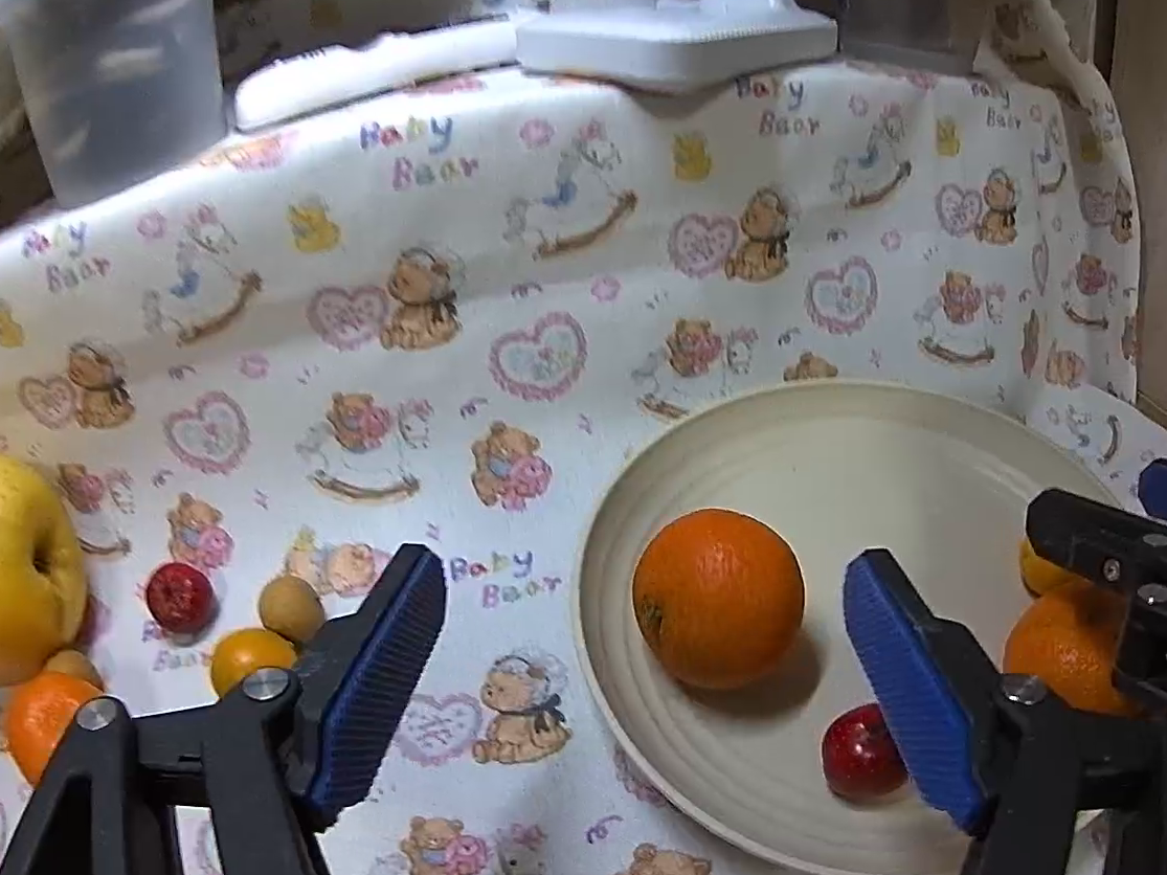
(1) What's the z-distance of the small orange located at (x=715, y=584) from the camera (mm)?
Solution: approx. 150 mm
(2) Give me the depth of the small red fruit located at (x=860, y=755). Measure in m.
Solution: approx. 0.132 m
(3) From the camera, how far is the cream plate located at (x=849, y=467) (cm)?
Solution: approx. 24.0 cm
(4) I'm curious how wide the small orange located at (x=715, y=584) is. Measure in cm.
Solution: approx. 4.5 cm
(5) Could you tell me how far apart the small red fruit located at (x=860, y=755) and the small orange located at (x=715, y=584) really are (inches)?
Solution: approx. 2.3 in
